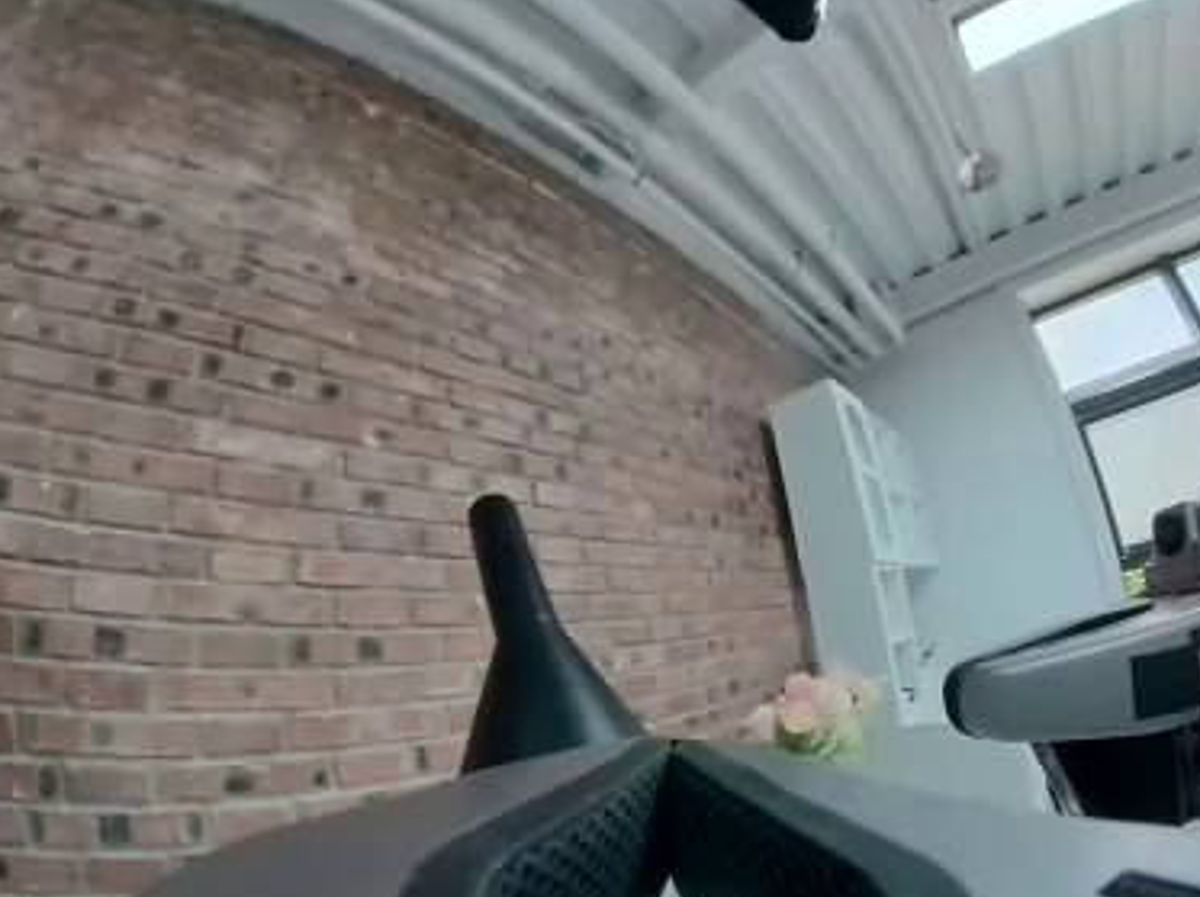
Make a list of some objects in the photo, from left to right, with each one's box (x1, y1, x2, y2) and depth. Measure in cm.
black cone-shaped object: [463, 495, 643, 772]; 26.3 cm
pink flower bouquet: [743, 669, 878, 762]; 52.0 cm
white shelf cabinet: [772, 383, 943, 723]; 151.5 cm

